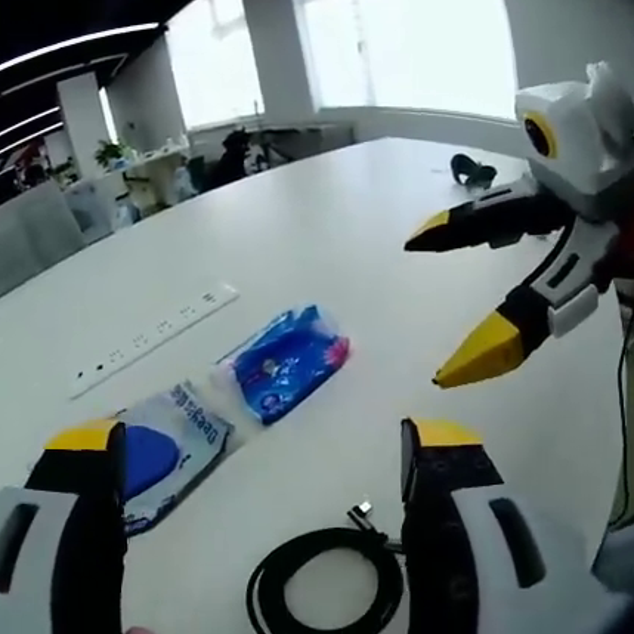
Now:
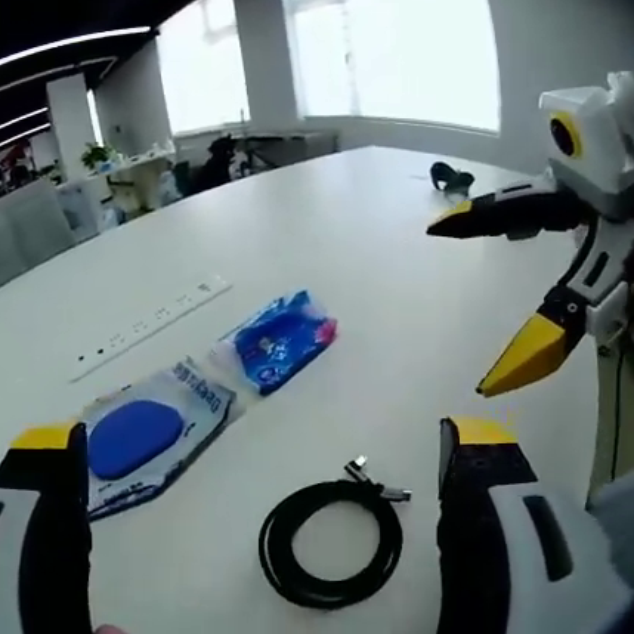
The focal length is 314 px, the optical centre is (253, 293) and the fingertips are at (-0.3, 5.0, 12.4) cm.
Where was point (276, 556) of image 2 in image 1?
[265, 604]
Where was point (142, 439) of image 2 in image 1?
[135, 470]
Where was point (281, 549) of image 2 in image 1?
[271, 597]
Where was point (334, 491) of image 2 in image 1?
[333, 537]
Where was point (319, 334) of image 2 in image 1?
[330, 355]
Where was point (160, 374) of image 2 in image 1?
[157, 397]
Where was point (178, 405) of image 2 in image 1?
[173, 434]
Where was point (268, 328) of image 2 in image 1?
[272, 349]
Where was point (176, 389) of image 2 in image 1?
[173, 416]
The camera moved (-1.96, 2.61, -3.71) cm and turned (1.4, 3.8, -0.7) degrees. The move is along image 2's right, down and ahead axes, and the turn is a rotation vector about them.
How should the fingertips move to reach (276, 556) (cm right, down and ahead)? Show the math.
Same point in image 1: (265, 604)
Lens distortion: too large to triangulate
Depth by eye ≈ 17.0 cm
Right of the camera ≈ 1.7 cm
Down from the camera ≈ 19.3 cm
From the fingertips = (right, down, depth) − fingertips = (1.7, 19.3, 17.0) − (-0.3, 5.0, 12.4) = (2.0, 14.3, 4.6) cm
Would closing now pinch that exact spot? no
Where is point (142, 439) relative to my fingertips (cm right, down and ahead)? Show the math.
Same point in image 1: (135, 470)
Lens distortion: too large to triangulate
Depth by eye ≈ 27.0 cm
Right of the camera ≈ -10.9 cm
Down from the camera ≈ 14.3 cm
From the fingertips = (right, down, depth) − fingertips = (-10.9, 14.3, 27.0) − (-0.3, 5.0, 12.4) = (-10.6, 9.3, 14.6) cm
Would closing now pinch that exact spot? no
